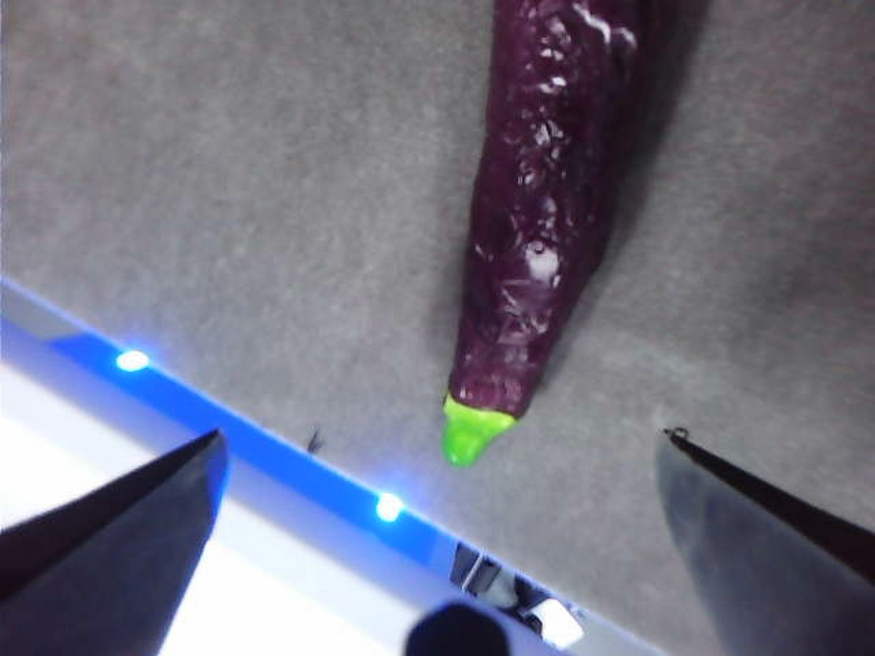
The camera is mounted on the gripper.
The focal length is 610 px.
Along the tool's pointing axis, how far past the tip is the eggplant located at <547, 205> in cm?
2.8 cm
Tell me the horizontal and vertical moves to align the end effector with the eggplant located at <547, 205>. [cm]
Right: 2.3 cm, up: 4.7 cm
